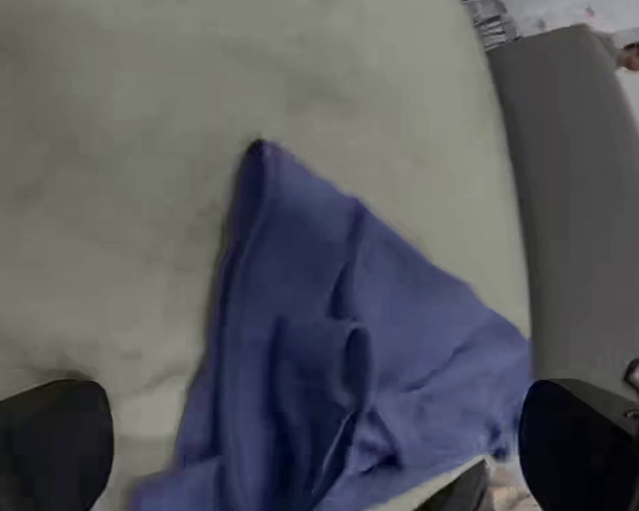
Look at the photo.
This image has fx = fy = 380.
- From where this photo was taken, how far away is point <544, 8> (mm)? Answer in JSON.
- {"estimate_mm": 6178}
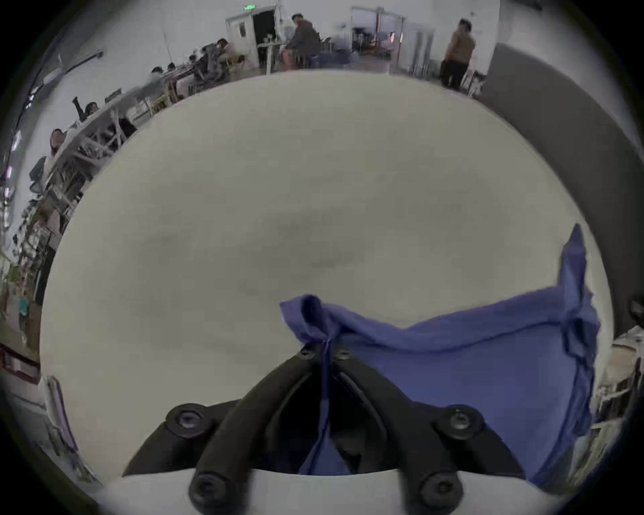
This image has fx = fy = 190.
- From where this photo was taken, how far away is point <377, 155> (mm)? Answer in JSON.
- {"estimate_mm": 259}
